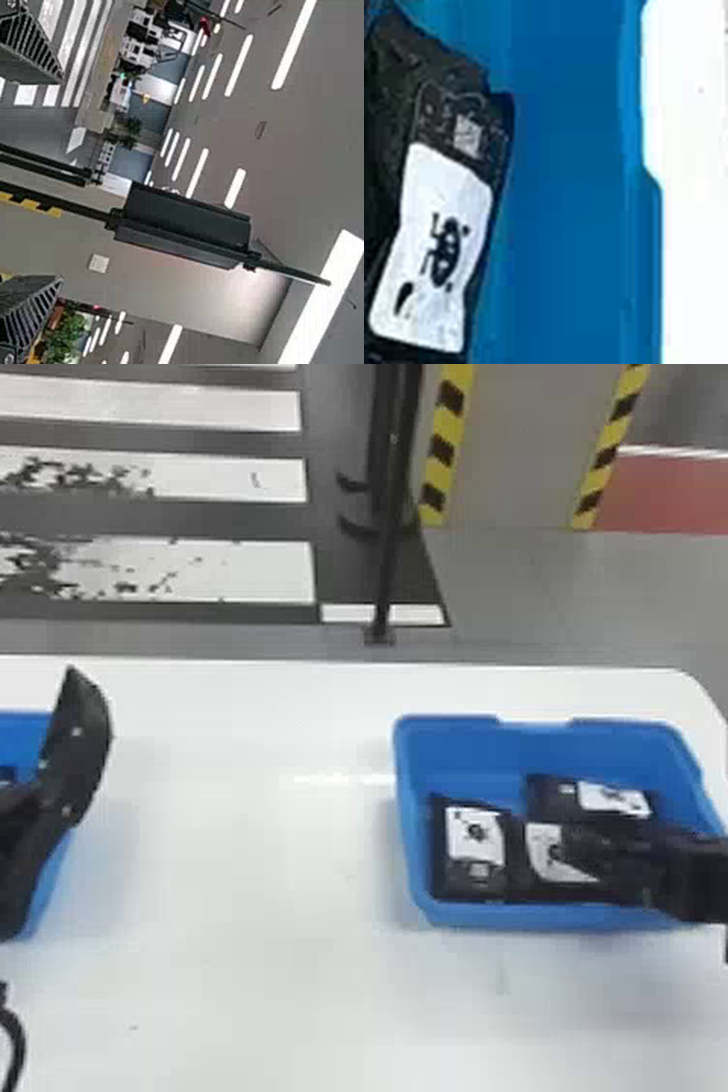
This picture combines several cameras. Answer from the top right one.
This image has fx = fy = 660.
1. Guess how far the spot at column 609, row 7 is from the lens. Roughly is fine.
11 in, roughly.
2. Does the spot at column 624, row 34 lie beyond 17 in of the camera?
No
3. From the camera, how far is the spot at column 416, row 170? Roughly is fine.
The depth is 9 in.
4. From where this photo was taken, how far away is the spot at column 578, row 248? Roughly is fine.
Its depth is about 11 in.
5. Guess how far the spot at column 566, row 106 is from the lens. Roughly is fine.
It's 11 in away.
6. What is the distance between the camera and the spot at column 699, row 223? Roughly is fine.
17 in.
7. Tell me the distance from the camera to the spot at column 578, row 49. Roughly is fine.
Looks like 11 in.
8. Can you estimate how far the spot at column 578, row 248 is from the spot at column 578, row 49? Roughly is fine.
I'd say 3 in.
